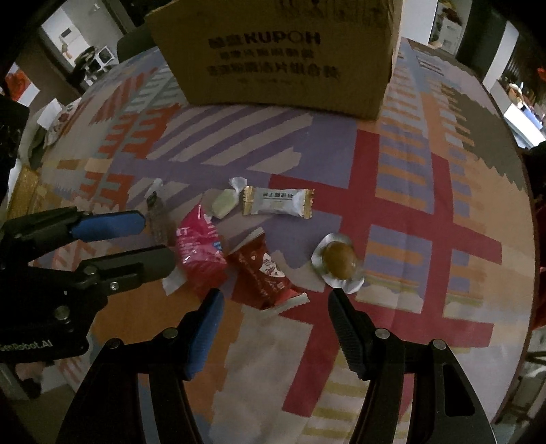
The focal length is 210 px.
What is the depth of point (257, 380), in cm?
13.8
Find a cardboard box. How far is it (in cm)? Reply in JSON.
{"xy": [317, 71], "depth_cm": 14.2}
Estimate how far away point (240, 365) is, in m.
0.143
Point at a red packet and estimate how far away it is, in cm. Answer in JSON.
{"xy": [198, 241], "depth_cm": 13.5}
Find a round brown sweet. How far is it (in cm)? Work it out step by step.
Position in the image: (338, 255)
Edge pixels: (322, 251), (355, 268)
Apparent size = sqrt((355 - 322)^2 + (268 - 251)^2) = 37 px
Real size: about 2.7 cm
Distance from the camera = focal length * real size / apparent size = 210 * 2.7 / 37 = 15.3 cm
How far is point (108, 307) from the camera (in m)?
0.173
